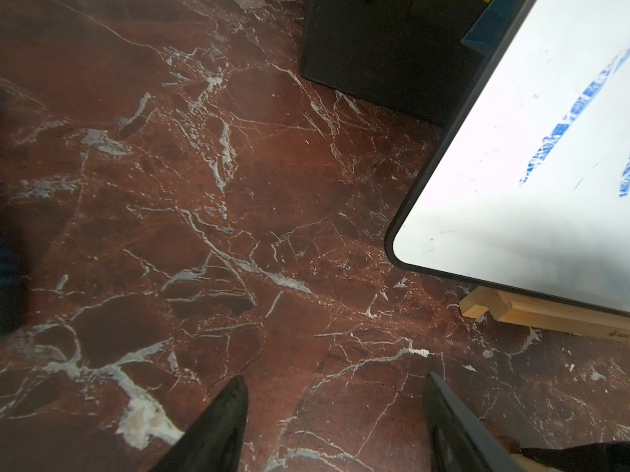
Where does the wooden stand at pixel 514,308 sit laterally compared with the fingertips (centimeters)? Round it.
right 14cm
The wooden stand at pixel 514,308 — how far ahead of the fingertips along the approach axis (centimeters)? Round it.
about 9cm
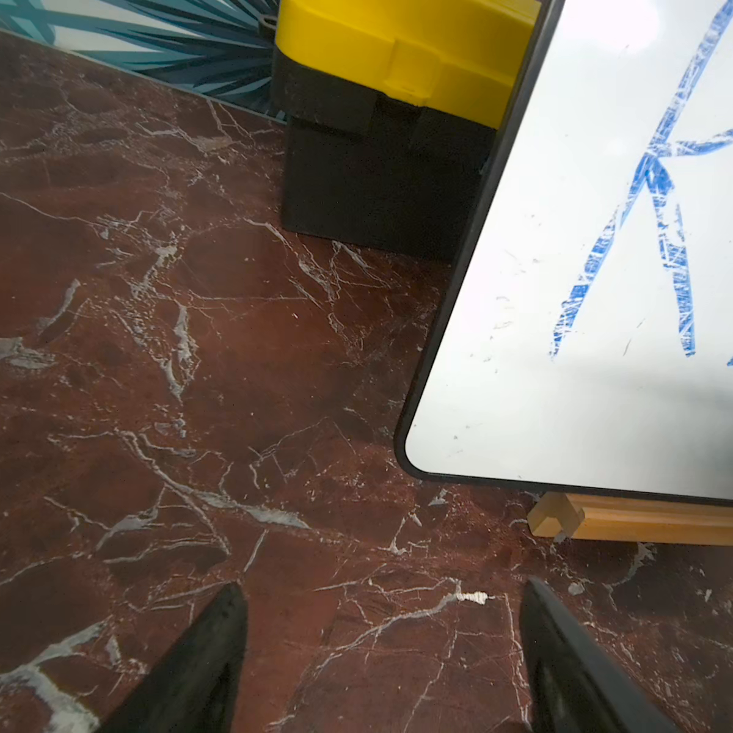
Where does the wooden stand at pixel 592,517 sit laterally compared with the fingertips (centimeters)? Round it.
right 12cm
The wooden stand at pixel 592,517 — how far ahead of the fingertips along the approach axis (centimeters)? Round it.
about 11cm
